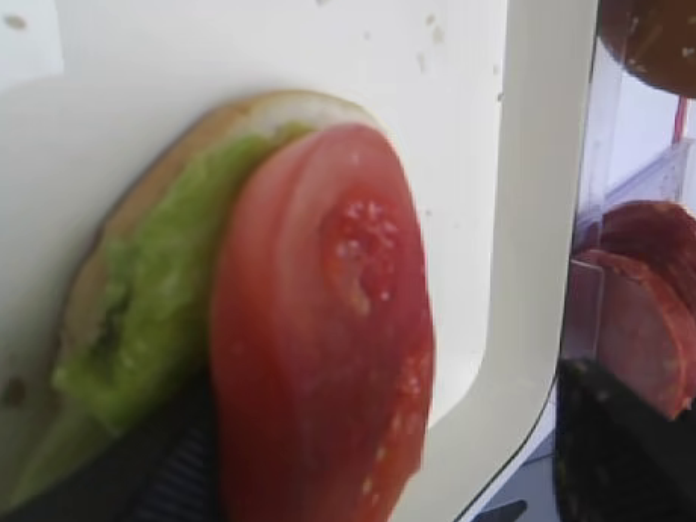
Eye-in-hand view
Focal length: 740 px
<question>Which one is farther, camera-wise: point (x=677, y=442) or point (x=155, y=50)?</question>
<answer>point (x=155, y=50)</answer>
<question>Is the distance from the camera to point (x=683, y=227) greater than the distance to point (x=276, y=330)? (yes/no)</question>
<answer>yes</answer>
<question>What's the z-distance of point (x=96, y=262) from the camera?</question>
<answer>12.4 cm</answer>
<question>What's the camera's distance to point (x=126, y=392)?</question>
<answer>11.5 cm</answer>
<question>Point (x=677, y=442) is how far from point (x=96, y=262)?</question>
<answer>9.1 cm</answer>
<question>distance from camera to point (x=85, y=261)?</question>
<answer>12.8 cm</answer>
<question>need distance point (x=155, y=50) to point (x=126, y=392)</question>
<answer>5.7 cm</answer>
